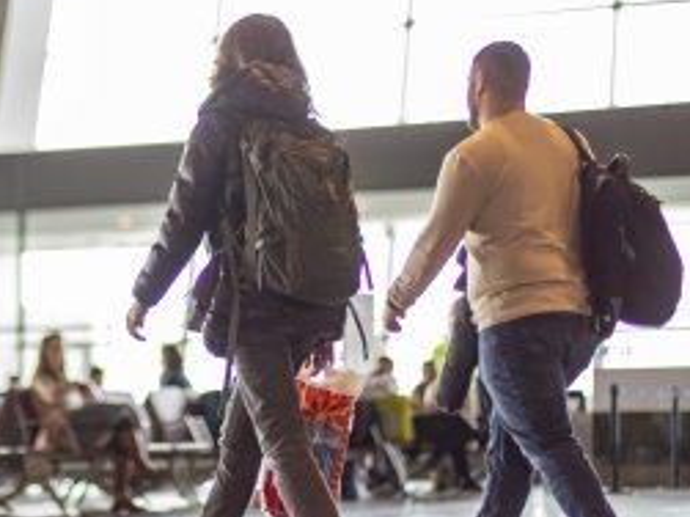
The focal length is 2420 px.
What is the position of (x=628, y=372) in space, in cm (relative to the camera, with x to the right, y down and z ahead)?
(239, 96, 2072)

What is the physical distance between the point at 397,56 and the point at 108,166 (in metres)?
3.16

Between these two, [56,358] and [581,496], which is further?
[56,358]

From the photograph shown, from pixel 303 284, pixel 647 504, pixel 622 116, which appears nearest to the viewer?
pixel 303 284

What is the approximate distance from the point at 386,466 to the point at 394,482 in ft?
0.65

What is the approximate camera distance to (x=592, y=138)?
2280 centimetres

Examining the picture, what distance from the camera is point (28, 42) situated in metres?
25.3

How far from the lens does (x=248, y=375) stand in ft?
20.0

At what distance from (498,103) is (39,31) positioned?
63.4 ft

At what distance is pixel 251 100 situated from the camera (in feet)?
20.4

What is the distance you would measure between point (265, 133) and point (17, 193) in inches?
743

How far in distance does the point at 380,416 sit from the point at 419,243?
45.1ft

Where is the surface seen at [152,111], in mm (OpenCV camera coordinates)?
(-2035, -1557, 25558)

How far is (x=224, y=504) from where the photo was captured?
20.8 ft

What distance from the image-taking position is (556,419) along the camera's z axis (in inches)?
251

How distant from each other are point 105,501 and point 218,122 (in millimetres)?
12765

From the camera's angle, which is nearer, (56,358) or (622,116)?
(56,358)

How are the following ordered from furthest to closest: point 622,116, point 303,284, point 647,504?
point 622,116
point 647,504
point 303,284

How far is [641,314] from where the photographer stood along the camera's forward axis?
21.2 feet

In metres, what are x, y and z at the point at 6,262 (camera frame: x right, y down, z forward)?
(-3.65, 0.05, 26.02)

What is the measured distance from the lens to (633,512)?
14.6m

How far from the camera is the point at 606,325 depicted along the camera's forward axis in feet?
21.5

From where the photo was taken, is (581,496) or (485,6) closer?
(581,496)
